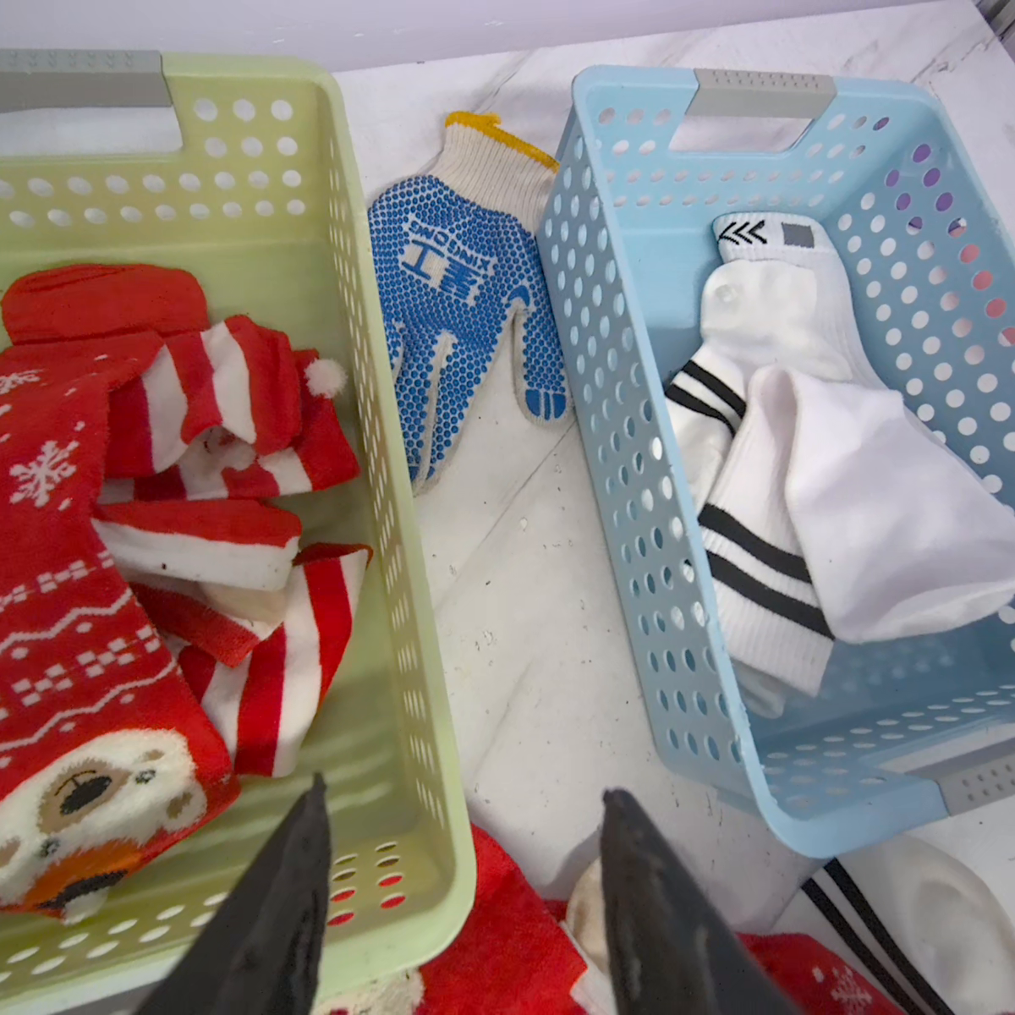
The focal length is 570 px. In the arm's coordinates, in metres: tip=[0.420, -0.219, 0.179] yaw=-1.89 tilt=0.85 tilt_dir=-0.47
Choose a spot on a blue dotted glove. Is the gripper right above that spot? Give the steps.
Blue dotted glove: at (456, 220)
Spot straight below the gripper: (427, 783)
Error right in the picture ≈ 0.013 m
Error up in the picture ≈ 0.256 m
Picture right, in the arm's axes = (cos(yaw), sin(yaw)) = (cos(-1.89), sin(-1.89)) = (-0.314, -0.949)
Picture up, in the arm's axes = (-sin(yaw), cos(yaw)) = (0.949, -0.314)
Move = error right × picture right + error up × picture up = 0.013 × (-0.314, -0.949) + 0.256 × (0.949, -0.314) = (0.239, -0.093) m
Goal = tip + move = (0.420, -0.219) + (0.239, -0.093) = (0.659, -0.312) m
Length of the move = √(0.239² + (-0.093)²) = 0.256 m
Lined up (within 0.02 m)? 0.256 ≥ 0.02, so no
